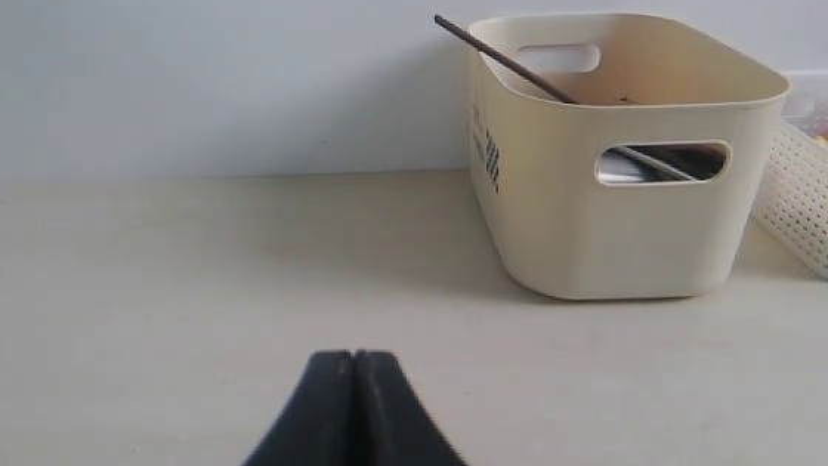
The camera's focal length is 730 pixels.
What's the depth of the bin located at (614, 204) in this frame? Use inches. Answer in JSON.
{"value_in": 18.1}
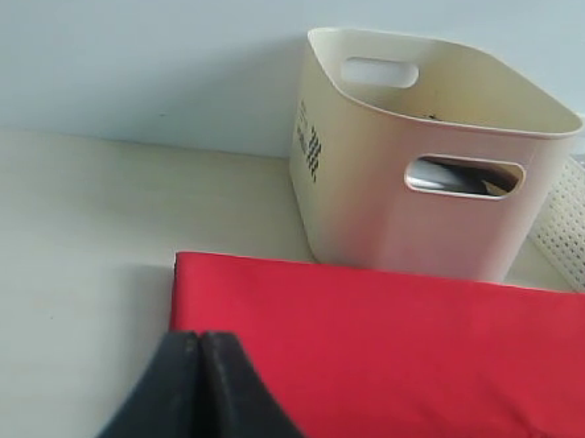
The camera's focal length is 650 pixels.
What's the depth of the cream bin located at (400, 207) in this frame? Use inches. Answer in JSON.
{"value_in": 18.2}
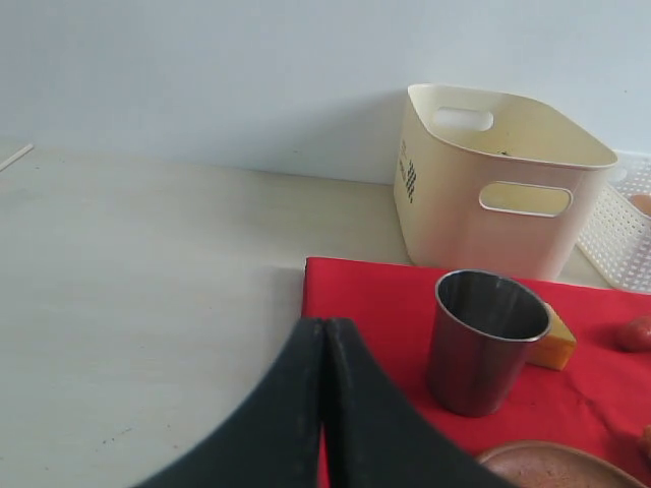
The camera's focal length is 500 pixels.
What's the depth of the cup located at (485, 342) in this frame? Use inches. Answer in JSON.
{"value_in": 12.2}
